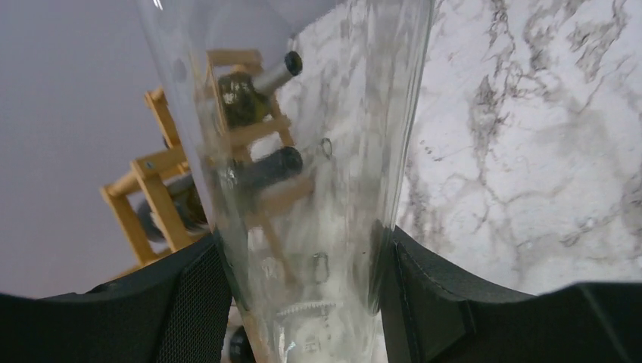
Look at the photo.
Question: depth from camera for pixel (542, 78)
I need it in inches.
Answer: Roughly 13 in from the viewpoint.

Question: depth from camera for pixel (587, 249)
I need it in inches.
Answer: Roughly 10 in from the viewpoint.

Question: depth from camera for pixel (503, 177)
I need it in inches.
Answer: Roughly 12 in from the viewpoint.

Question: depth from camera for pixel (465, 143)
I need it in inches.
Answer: Roughly 14 in from the viewpoint.

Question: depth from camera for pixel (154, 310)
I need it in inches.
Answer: Roughly 3 in from the viewpoint.

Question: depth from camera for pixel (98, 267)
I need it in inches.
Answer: Roughly 22 in from the viewpoint.

